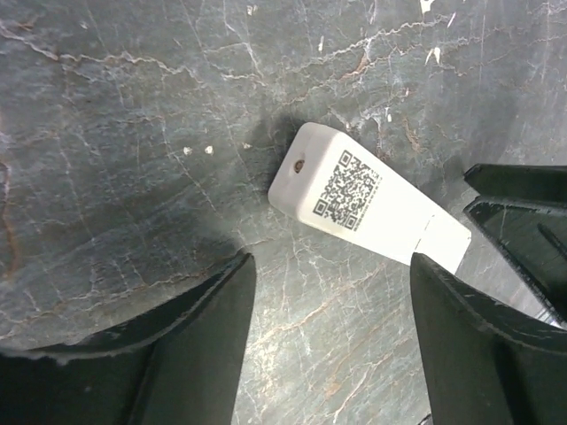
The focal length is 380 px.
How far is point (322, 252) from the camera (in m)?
0.18
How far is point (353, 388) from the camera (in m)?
0.25
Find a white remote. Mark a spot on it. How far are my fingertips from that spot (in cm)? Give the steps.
Where the fingertips would meet: pixel (330, 261), depth ~ 14.9 cm
White remote: pixel (336, 188), depth ~ 14.0 cm
Forward = object depth - fingertip depth = 14.0 - 14.9 = -0.9 cm
Right of the fingertips ~ 0.2 cm
Down from the fingertips ~ -2.8 cm
Total distance = sqrt(forward**2 + right**2 + down**2) = sqrt((-0.9)**2 + 0.2**2 + (-2.8)**2) = 2.9 cm
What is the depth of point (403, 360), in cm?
29.3
